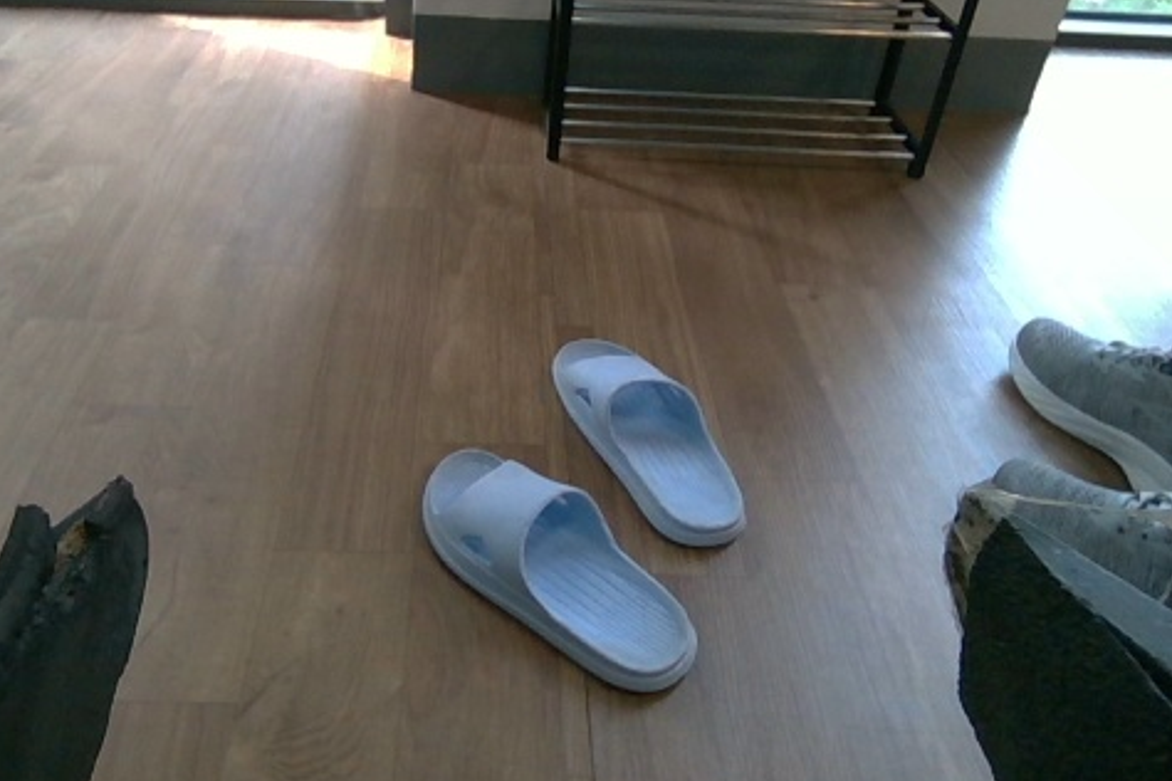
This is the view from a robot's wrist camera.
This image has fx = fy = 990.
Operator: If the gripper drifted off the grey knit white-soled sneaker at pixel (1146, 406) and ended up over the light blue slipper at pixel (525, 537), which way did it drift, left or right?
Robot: left
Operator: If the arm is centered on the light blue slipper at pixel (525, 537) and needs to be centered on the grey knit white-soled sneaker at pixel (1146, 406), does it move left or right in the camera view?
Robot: right
